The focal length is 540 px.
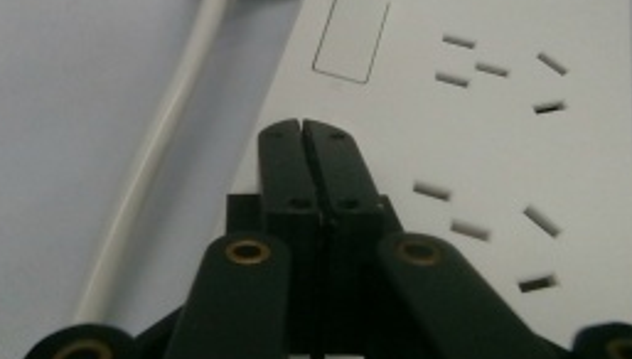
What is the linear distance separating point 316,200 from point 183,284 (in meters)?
0.06

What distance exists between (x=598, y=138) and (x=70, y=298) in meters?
0.13

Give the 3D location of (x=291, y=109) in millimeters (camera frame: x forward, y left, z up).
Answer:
(125, 6, 17)

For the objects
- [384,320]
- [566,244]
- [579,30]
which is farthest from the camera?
[579,30]

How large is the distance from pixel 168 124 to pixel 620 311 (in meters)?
0.10

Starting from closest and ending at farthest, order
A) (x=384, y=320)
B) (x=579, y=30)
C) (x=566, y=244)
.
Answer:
(x=384, y=320)
(x=566, y=244)
(x=579, y=30)

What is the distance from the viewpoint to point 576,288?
4.56 inches

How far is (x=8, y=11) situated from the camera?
0.519 feet

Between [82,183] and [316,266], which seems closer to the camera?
[316,266]

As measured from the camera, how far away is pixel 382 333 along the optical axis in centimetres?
7.5

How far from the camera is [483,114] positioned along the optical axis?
0.13m

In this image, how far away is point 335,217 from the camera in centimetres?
7.8

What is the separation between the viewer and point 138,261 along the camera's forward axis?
131 mm

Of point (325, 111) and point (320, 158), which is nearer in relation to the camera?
point (320, 158)

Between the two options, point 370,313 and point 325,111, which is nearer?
point 370,313

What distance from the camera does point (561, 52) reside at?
5.62 inches

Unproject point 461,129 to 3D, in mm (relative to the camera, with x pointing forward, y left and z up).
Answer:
(129, -33, 12)

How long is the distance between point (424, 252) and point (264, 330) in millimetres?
28

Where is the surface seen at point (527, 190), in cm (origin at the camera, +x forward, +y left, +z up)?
(12.4, -4.6, -0.2)

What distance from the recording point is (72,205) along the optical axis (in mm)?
134

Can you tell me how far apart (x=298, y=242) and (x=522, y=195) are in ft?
0.21

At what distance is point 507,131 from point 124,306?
0.10 metres

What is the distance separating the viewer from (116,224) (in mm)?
115
